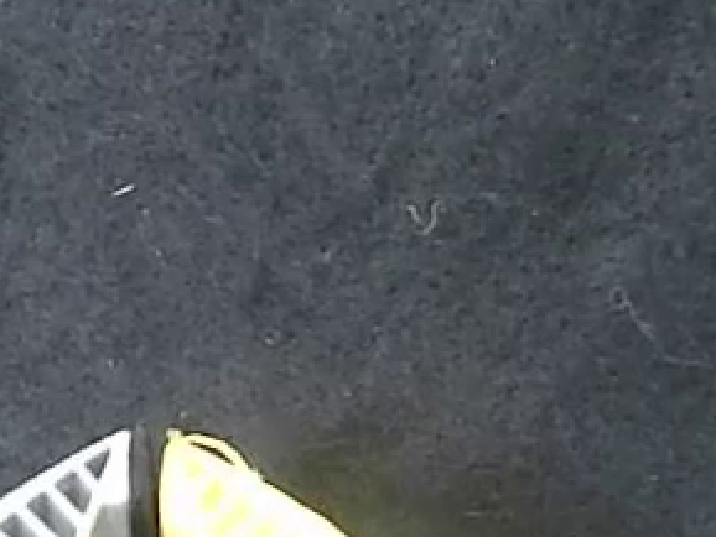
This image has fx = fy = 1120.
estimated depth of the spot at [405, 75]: 0.15 m.
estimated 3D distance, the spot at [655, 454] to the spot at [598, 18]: 0.05 m.
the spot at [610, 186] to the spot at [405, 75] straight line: 0.03 m.
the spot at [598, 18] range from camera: 0.15 m.
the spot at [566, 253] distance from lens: 0.14 m.
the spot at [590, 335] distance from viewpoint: 0.14 m.
